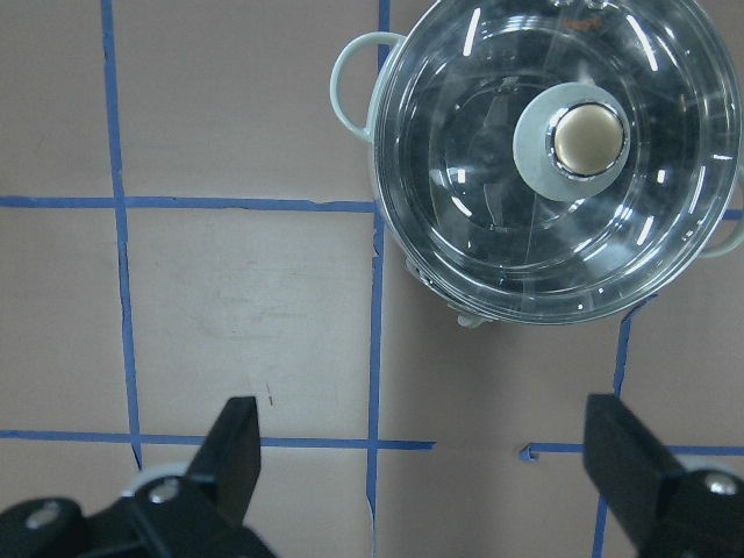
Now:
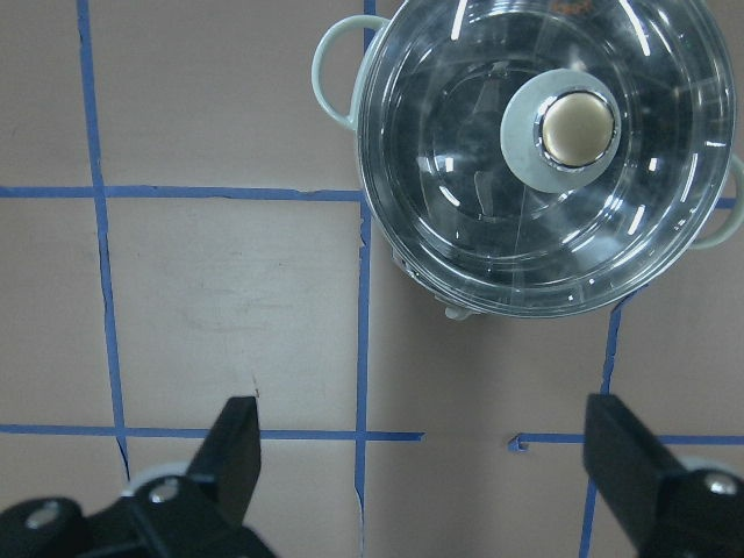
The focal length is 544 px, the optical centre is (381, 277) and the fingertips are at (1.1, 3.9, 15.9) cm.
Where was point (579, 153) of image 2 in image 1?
[590, 162]
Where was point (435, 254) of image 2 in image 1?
[449, 262]
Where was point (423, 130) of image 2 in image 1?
[436, 142]
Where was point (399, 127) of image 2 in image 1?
[413, 139]
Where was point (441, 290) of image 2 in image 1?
[455, 297]
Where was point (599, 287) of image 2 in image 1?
[608, 296]
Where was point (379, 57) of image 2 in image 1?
[395, 71]
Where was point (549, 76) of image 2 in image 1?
[560, 88]
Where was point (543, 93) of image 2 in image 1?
[554, 105]
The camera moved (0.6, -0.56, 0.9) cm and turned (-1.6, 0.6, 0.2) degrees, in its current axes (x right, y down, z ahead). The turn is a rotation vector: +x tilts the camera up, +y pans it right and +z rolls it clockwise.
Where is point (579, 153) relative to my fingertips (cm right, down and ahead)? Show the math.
In image 1: (590, 162)
Lens distortion: small
Without the rotation = (590, 162) rotated by (1.6, -0.6, -0.2) degrees = (584, 146)
Parallax in y = 146 - 153 = -7 px, too small to triangulate
Depth by eye ≈ 28.7 cm
Right of the camera = (x - centre x) * depth / focal length = (579 - 381) * 28.7 / 544 = 10.4 cm
Down from the camera = (y - centre y) * depth / focal length = (153 - 277) * 28.7 / 544 = -6.5 cm
Offset = (right, down, depth) - fingertips = (10.4, -6.5, 28.7) - (1.1, 3.9, 15.9) = (9.3, -10.4, 12.8) cm
Between the fingers? no
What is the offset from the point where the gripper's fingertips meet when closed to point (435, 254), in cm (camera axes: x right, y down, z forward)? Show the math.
In image 1: (449, 262)
Lens distortion: small
Without the rotation = (449, 262) rotated by (1.6, -0.6, -0.2) degrees = (443, 247)
Parallax in x = 443 - 435 = 8 px, too small to triangulate
Depth by eye ≈ 36.8 cm
Right of the camera = (x - centre x) * depth / focal length = (435 - 381) * 36.8 / 544 = 3.7 cm
Down from the camera = (y - centre y) * depth / focal length = (254 - 277) * 36.8 / 544 = -1.6 cm
Offset = (right, down, depth) - fingertips = (3.7, -1.6, 36.8) - (1.1, 3.9, 15.9) = (2.6, -5.5, 20.9) cm
Between the fingers? no
